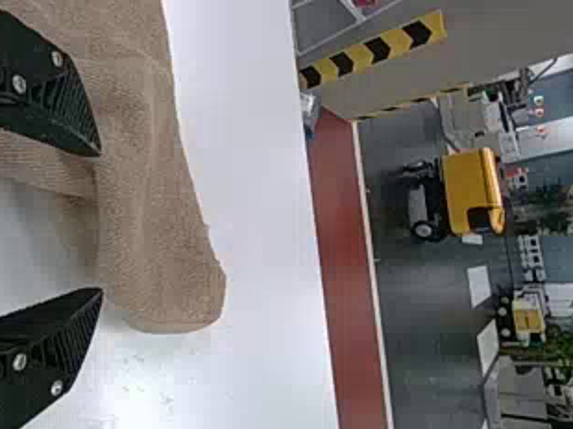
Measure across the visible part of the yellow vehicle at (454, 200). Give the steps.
Physical size: about 70.6 cm
Edges: (449, 156), (459, 233)
Apparent size = sqrt((459 - 449)^2 + (233 - 156)^2) = 78 px
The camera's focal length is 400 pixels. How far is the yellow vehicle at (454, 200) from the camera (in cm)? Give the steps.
Distance from the camera = focal length * physical size / apparent size = 400 * 70.6 / 78 = 362.1 cm
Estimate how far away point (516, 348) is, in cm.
698.3
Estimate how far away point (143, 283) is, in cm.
26.4
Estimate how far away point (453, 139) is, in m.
6.109
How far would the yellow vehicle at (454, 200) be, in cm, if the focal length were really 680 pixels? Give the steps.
Distance from the camera = focal length * physical size / apparent size = 680 * 70.6 / 78 = 615.5 cm
